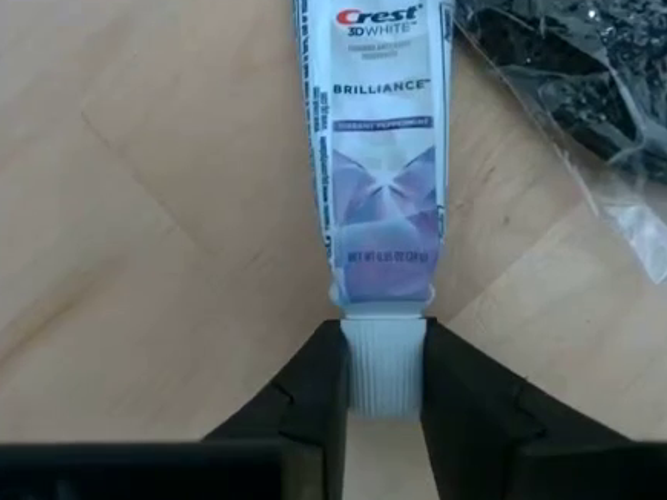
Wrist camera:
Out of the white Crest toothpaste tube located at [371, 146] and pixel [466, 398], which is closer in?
pixel [466, 398]
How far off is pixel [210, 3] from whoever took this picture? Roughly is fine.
114mm
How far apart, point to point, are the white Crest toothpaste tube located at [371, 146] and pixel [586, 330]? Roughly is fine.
60mm
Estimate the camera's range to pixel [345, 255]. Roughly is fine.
95mm
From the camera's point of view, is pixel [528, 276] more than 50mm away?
yes
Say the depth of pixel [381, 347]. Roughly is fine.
94mm
